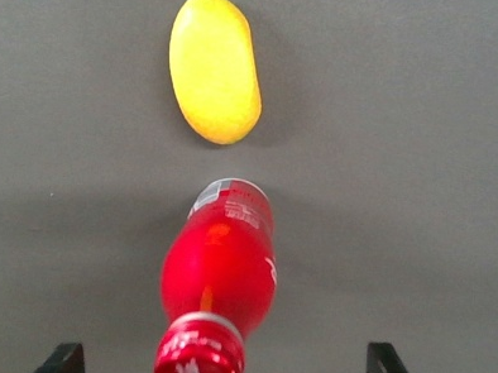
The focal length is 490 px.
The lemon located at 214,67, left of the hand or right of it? Left.
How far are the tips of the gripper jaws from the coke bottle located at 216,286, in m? Roughly 0.033 m.
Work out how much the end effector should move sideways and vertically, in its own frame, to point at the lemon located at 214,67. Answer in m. 0.010 m left; 0.102 m up.
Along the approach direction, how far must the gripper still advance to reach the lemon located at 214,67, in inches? Roughly 4.6 in.
